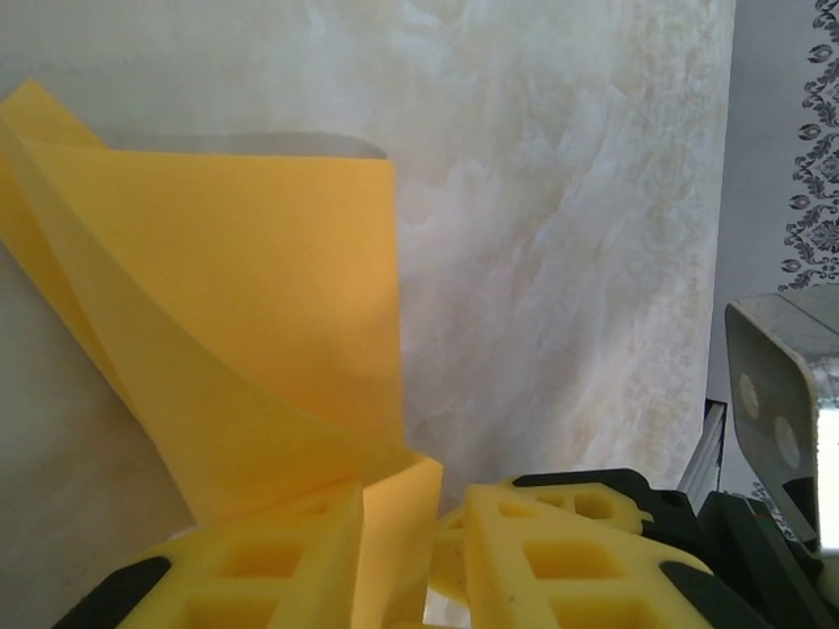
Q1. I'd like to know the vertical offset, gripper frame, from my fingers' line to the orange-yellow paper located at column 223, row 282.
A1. up: 3.9 centimetres

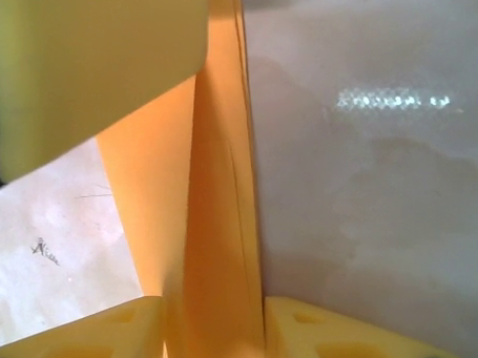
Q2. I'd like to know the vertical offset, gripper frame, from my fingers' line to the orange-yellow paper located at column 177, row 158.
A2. up: 3.1 centimetres

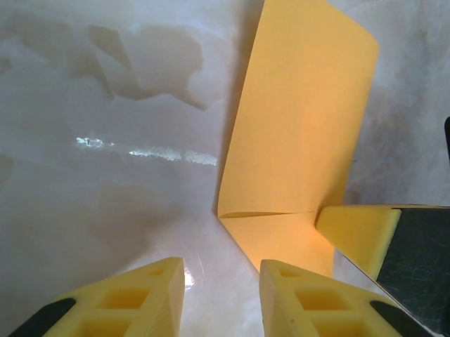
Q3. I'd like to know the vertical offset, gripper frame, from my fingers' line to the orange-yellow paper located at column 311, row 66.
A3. up: 5.8 centimetres

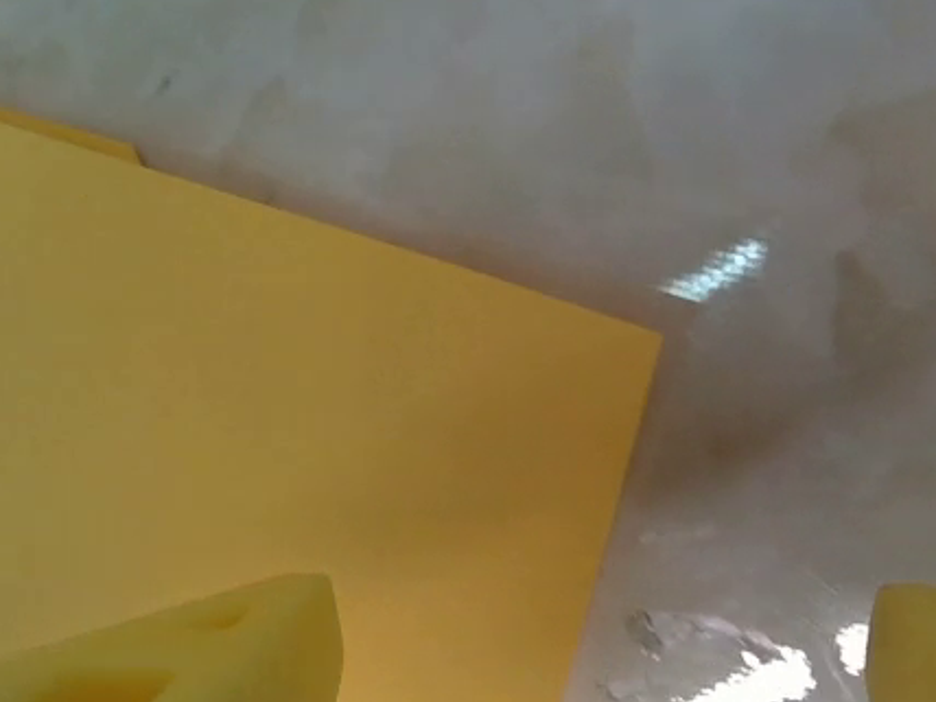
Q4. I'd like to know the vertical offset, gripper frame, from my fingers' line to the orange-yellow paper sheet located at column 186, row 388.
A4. up: 0.3 centimetres

